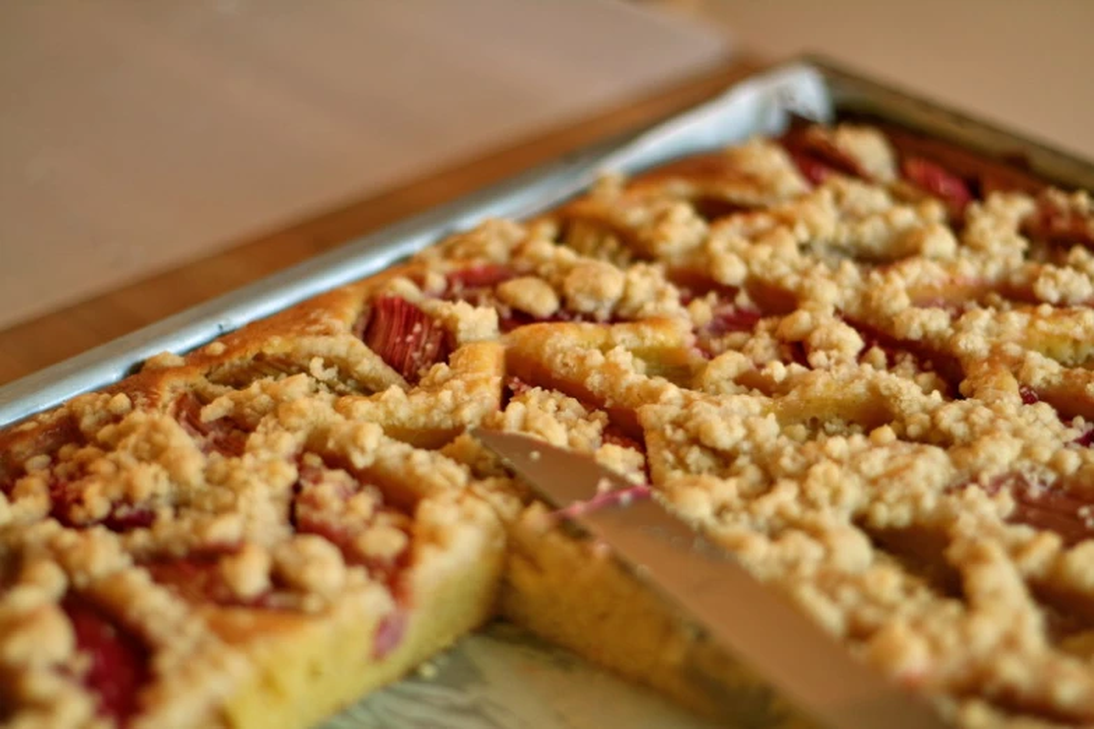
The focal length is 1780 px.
The range from the camera to the pink fruit piece @ (x=108, y=659) is 36.3 cm.
The range from the camera to the point at (x=192, y=467) is 40.3 cm.
In camera coordinates, the red fruit filling @ (x=204, y=580) has a depth of 38.1 cm.
The z-distance from the camera to the point at (x=934, y=291) is 48.2 cm.
The distance from the camera to the point at (x=792, y=398) is 43.4 cm.
